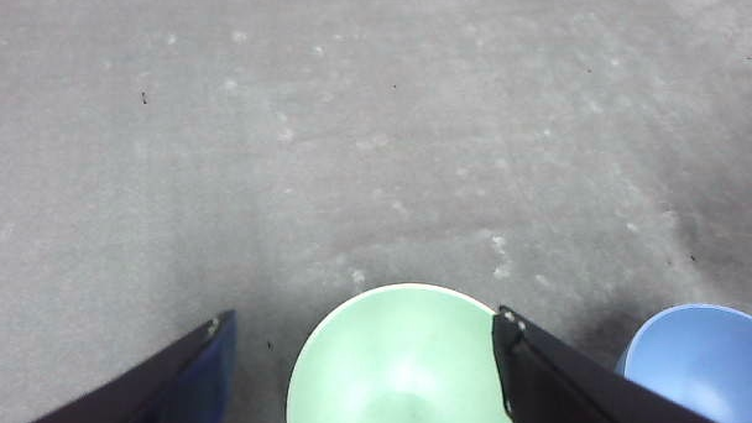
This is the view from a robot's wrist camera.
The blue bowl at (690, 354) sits 351mm from the gripper's fingertips.
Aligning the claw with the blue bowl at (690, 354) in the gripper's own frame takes 226mm to the right and 157mm down.
